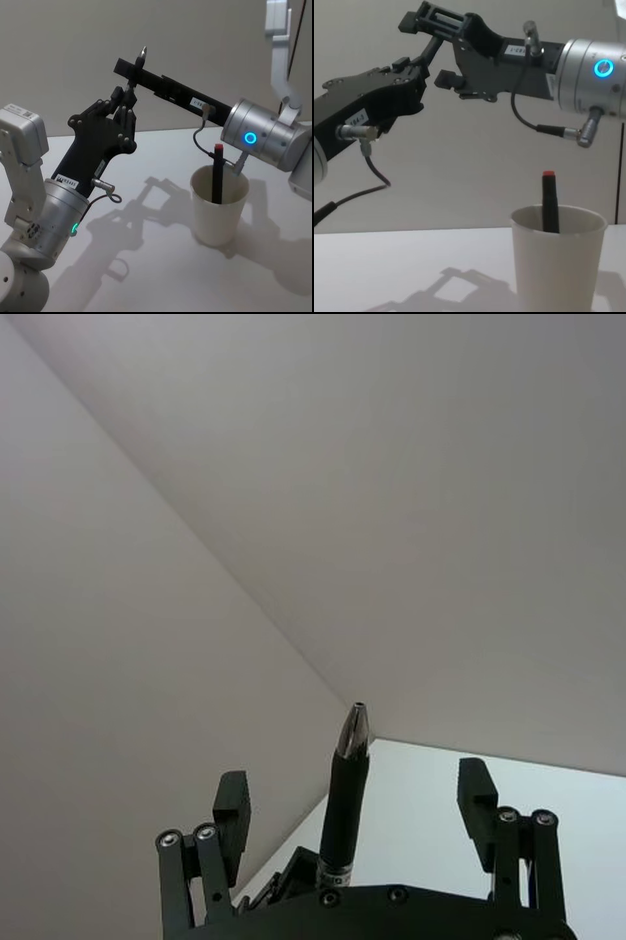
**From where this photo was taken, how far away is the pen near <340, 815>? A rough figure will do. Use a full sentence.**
In this image, the depth of the pen near <340, 815> is roughly 16 cm.

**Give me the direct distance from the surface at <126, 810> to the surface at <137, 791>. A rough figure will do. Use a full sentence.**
From the surface at <126, 810> to the surface at <137, 791> it is 3 cm.

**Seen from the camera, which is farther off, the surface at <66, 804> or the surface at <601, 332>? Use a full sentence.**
Checking the surface at <66, 804> against the surface at <601, 332>, the farther from the camera turns out to be the surface at <66, 804>.

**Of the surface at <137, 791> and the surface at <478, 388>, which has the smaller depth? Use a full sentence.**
Comparing how far the surface at <137, 791> and the surface at <478, 388> are from the camera, the nearer is the surface at <478, 388>.

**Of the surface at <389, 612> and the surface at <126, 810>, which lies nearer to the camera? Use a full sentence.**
Out of the surface at <389, 612> and the surface at <126, 810>, closest to the camera is the surface at <389, 612>.

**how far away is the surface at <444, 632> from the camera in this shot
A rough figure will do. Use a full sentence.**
From the lens, the surface at <444, 632> is about 49 cm away.

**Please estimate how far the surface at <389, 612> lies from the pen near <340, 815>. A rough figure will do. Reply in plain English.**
Straight-line distance, the surface at <389, 612> to the pen near <340, 815>: 40 cm.

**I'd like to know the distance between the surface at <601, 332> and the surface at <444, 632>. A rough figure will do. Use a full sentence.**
The surface at <444, 632> lies at a distance from the surface at <601, 332> of about 31 cm.

